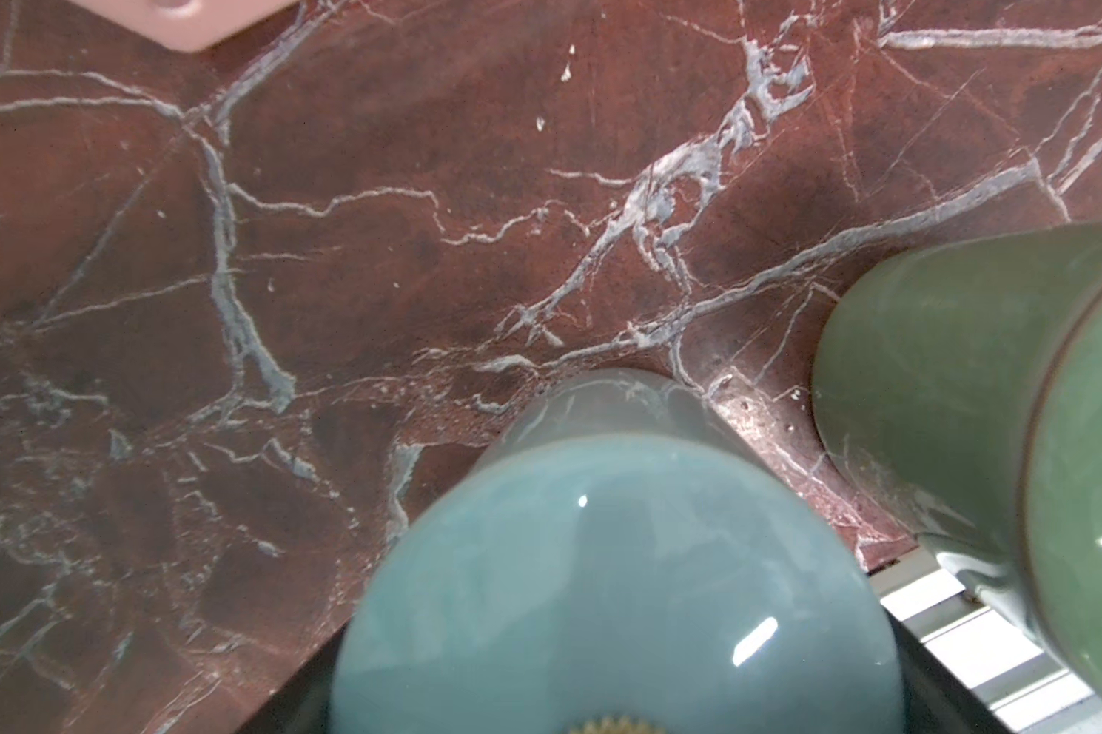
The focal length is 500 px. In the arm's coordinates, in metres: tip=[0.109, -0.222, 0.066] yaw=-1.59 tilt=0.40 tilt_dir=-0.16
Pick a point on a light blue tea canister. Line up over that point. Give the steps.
Light blue tea canister: pixel (522, 624)
Spot straight below the gripper: (606, 483)
Offset right in the picture ≈ -0.013 m
Offset up in the picture ≈ 0.018 m (measured parallel to the ground, though from here the point appears below the landing spot)
Picture right, in the arm's axes = (cos(yaw), sin(yaw)) = (cos(-1.59), sin(-1.59)) = (-0.019, -1.000)
Picture up, in the arm's axes = (-sin(yaw), cos(yaw)) = (1.000, -0.019)
Move = offset right × picture right + offset up × picture up = -0.013 × (-0.019, -1.000) + 0.018 × (1.000, -0.019) = (0.018, 0.013) m
Goal = tip + move = (0.109, -0.222) + (0.018, 0.013) = (0.127, -0.209) m
Distance to move = √(0.018² + 0.013²) = 0.022 m
Already lined up (within 0.02 m)? 0.022 ≥ 0.02, so no
